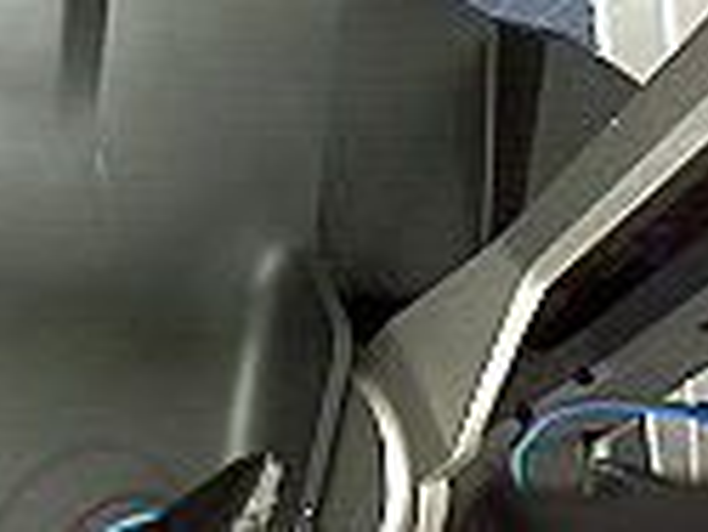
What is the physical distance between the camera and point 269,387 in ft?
0.878

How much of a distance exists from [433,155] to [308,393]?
0.214 meters

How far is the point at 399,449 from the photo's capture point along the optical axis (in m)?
0.238

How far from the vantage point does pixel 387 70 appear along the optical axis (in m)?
0.363

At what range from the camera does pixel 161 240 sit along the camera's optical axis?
24.0 centimetres

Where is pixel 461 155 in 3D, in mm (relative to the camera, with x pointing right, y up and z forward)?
(84, 87, 408)

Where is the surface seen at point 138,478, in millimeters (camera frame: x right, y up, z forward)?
(-106, -105, 242)

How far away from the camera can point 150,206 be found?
235 millimetres

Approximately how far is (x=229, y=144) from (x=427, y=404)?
16.1cm

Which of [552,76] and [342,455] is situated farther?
[552,76]

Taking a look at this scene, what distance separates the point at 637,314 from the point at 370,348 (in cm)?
12.1

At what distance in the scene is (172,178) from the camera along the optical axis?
24.1cm

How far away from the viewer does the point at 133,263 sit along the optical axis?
0.763 feet

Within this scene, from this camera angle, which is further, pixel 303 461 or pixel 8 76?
pixel 303 461

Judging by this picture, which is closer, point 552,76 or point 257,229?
point 257,229

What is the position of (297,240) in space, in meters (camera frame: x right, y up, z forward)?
(-0.032, 0.014, 0.280)

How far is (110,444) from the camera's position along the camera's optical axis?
0.764 feet

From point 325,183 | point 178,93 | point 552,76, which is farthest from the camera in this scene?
point 552,76

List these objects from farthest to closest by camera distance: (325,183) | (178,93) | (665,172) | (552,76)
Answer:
1. (552,76)
2. (325,183)
3. (178,93)
4. (665,172)

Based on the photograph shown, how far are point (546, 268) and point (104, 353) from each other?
7.92 inches

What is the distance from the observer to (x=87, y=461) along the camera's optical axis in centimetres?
22.7

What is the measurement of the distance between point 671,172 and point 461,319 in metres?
0.099

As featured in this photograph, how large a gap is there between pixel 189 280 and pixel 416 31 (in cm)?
25.5
